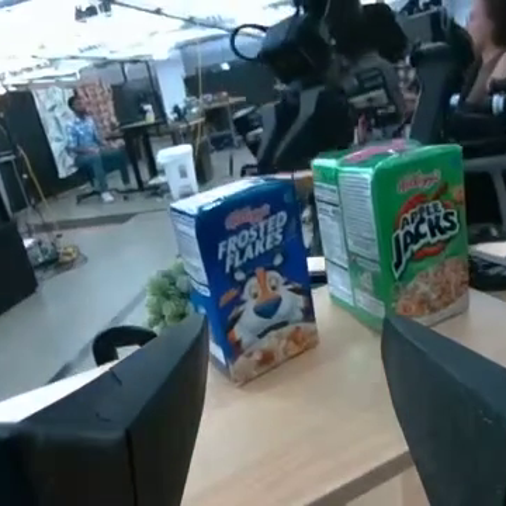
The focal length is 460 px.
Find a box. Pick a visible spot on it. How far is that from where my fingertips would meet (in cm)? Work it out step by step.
Where the fingertips would meet: at (302, 336), depth ~ 11.0 cm
Box: at (236, 224), depth ~ 27.5 cm
Forward = object depth - fingertip depth = 27.5 - 11.0 = 16.5 cm
Right of the fingertips ~ -2.4 cm
Down from the fingertips ~ -3.9 cm
Straight-line distance = sqrt(forward**2 + right**2 + down**2) = sqrt(16.5**2 + (-2.4)**2 + (-3.9)**2) = 17.1 cm
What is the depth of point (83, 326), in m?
2.877
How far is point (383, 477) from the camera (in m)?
0.226
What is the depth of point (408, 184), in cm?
29.2
